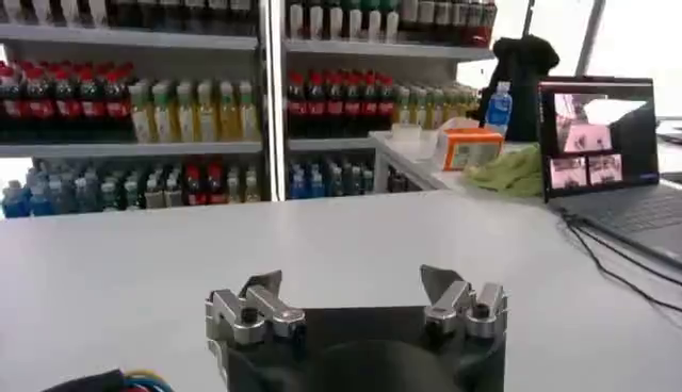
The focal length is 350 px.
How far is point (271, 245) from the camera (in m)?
0.501
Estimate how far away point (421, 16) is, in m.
1.348
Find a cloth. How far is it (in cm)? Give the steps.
Pixel: (509, 175)
Endpoints: (500, 156), (511, 195)
Apparent size = sqrt((511 - 500)^2 + (195 - 156)^2) = 41 px
Actual size: about 9.1 cm
Distance = focal length * actual size / apparent size = 350 * 9.1 / 41 = 77.7 cm
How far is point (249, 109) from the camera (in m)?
1.289
